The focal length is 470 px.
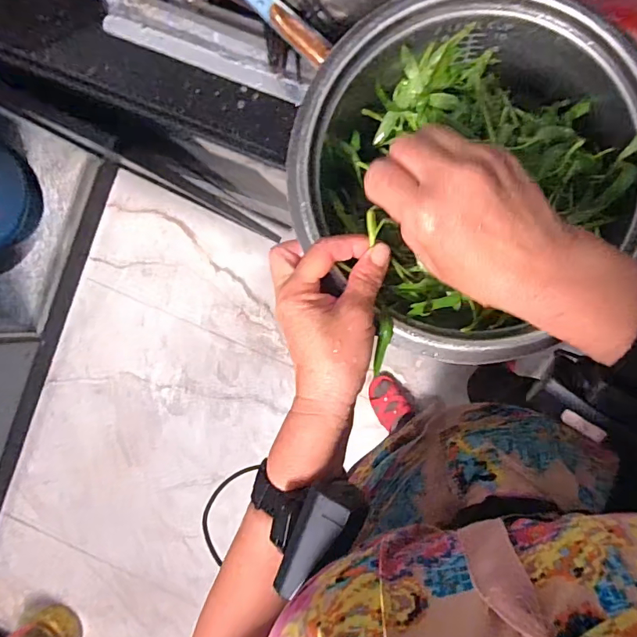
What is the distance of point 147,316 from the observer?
134.7cm

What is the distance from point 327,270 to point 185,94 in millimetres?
287

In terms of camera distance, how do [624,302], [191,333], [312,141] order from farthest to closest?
[191,333] → [312,141] → [624,302]

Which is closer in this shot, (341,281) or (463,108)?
(341,281)

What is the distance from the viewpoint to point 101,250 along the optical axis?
4.582ft

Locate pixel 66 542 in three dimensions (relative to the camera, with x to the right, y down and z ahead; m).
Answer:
(-0.723, 0.650, 1.406)

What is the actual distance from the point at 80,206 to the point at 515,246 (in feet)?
4.341

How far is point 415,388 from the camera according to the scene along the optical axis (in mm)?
1223

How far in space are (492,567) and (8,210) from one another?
1.457 m

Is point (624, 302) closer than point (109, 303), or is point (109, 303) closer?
point (624, 302)

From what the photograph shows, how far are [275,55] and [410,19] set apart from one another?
0.522 feet

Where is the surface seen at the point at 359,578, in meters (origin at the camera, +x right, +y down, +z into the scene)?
(0.020, 0.124, 0.216)

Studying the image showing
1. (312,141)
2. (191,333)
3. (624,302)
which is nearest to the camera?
(624,302)

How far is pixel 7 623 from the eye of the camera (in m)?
1.421

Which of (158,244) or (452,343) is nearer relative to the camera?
(452,343)

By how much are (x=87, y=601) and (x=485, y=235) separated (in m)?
1.657

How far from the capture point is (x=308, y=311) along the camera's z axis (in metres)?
0.293

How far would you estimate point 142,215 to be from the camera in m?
1.395

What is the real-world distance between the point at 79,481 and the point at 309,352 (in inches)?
52.46

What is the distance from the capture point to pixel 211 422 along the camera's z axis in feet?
4.313

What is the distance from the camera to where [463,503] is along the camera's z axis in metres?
0.295

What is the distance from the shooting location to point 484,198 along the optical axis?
0.223 m

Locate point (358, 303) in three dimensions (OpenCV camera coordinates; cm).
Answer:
(2.6, -0.9, 29.6)
